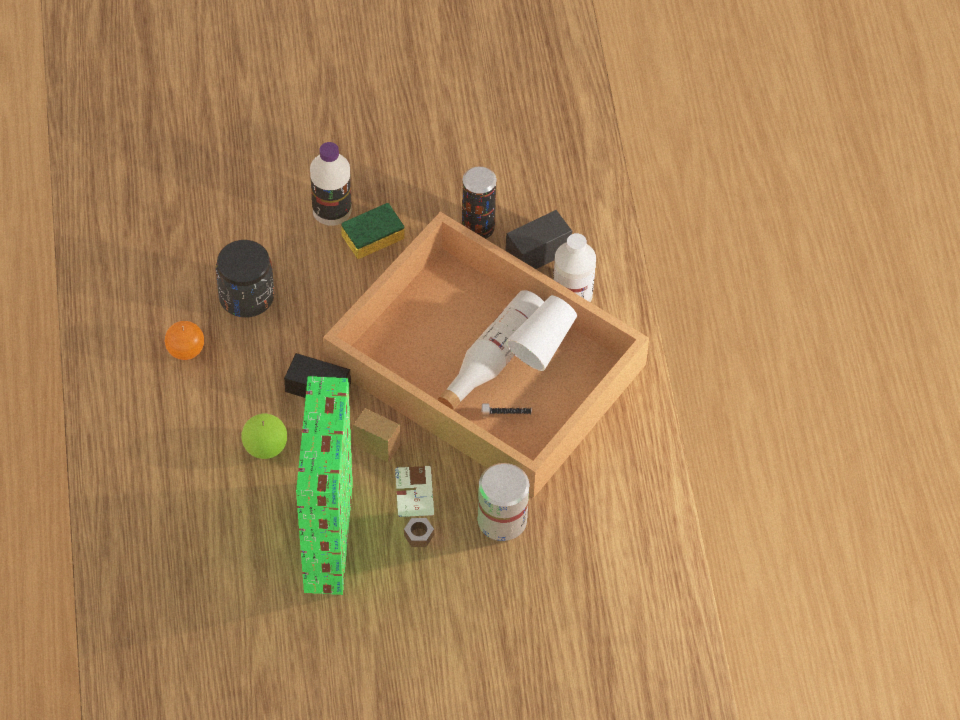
- quick q: the bottle seen at column 490, row 349 under 6 m from the cam? Answer yes or no.
- Yes.
- depth of the nut seen at column 418, row 525
- 4.00 m.
- Find the real distance, not the image one, between the box seen at column 538, row 239 and the nut seen at column 418, row 525.
- 0.53 m.
- Which is nearest the camera out of pixel column 164, row 639 and pixel column 727, row 41?
- Pixel column 164, row 639.
- How far into the scene is the box seen at column 538, row 239, counting from the camera?
- 4.23 m.
